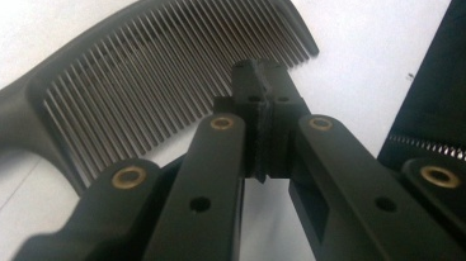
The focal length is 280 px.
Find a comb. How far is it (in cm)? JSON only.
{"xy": [126, 86], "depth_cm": 10.2}
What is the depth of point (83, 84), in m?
0.098
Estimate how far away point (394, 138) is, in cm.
11.7
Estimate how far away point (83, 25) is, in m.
0.110
